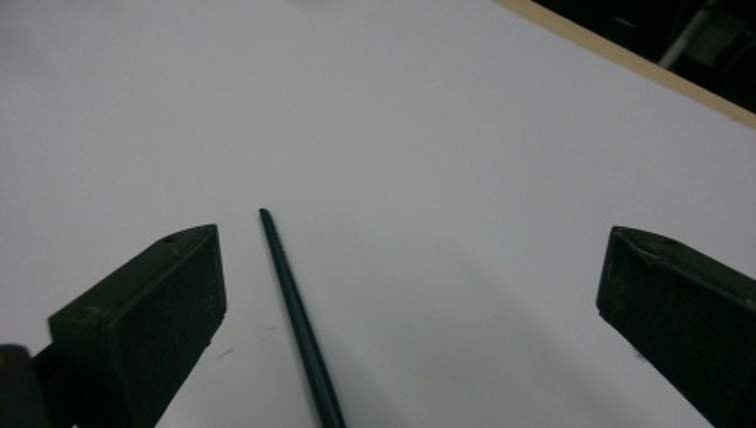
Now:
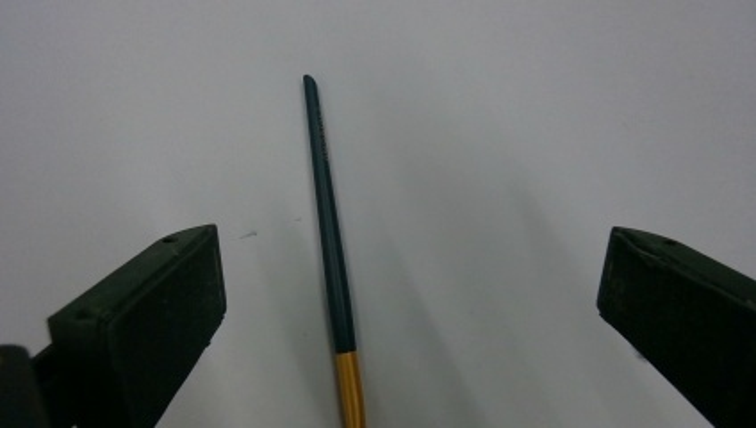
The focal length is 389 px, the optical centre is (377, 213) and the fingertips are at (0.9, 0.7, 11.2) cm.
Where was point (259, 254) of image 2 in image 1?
[238, 369]
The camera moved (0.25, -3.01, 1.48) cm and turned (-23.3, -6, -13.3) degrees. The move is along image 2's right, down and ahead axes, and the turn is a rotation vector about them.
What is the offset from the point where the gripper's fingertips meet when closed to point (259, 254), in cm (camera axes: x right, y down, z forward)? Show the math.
Same point in image 1: (238, 369)
Lens distortion: small
With the camera's turn undone = (238, 369) rotated by (23.3, 6, 13.3) degrees = (277, 174)
Parallax in y = 174 - 254 = -80 px
Pixels from centre = 174 - 213 = -39 px
Depth = (focal length * move down - pixels from centre * move ahead) / parallax = (389 * (-3.01) - (-39) * 1.48) / (-80) = (-1170.89 - (-57.72)) / (-80) = -1113.17 / (-80) = 13.9 cm
Right of the camera = (x - centre x) * depth / focal length = (259 - 377) * 13.9 / 389 = -4.2 cm
Down from the camera = (y - centre y) * depth / focal length = (254 - 213) * 13.9 / 389 = 1.5 cm
Offset = (right, down, depth) - fingertips = (-4.2, 1.5, 13.9) - (0.9, 0.7, 11.2) = (-5.1, 0.8, 2.7) cm
Would the fingertips close on that exact spot? no
